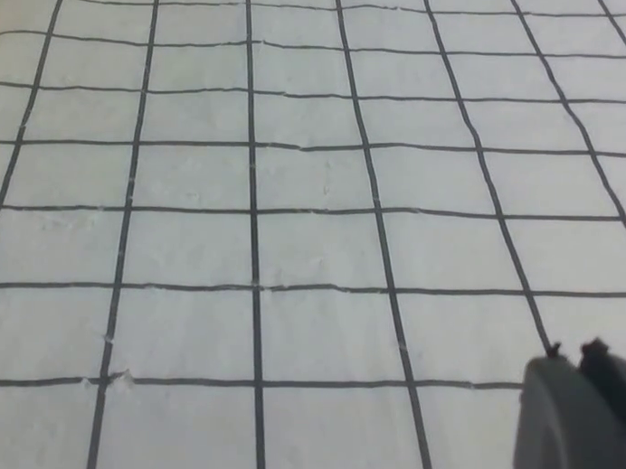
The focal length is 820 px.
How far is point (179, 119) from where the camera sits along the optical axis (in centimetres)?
35.6

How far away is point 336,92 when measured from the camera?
15.04 inches

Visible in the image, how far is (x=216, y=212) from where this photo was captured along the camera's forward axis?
12.39 inches

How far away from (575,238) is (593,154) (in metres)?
0.057

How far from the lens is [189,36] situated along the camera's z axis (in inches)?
16.01

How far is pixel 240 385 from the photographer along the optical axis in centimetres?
25.7

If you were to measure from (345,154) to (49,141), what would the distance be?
12.5cm

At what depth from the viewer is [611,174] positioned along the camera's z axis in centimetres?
35.4

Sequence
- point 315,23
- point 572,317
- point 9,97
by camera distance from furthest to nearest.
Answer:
point 315,23 > point 9,97 > point 572,317

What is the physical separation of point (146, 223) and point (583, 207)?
0.567 ft

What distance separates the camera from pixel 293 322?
27.8 centimetres

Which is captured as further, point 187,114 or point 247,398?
point 187,114

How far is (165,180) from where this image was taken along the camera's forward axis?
1.068ft

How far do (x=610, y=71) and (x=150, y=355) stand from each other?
27.7cm

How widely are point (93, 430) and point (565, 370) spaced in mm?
171

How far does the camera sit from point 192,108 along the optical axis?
1.189ft

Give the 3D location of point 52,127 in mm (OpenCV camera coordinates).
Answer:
(-112, -46, 344)

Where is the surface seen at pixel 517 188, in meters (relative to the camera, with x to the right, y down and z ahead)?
(0.083, -0.019, 0.341)

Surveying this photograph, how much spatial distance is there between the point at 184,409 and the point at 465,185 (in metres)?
0.155

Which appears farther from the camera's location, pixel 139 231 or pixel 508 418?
pixel 139 231

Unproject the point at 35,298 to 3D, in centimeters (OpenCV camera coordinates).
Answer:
(-9.5, 2.2, 27.5)

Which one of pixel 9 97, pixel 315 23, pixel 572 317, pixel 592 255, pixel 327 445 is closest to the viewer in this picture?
pixel 327 445

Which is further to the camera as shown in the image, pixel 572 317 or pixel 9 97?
pixel 9 97
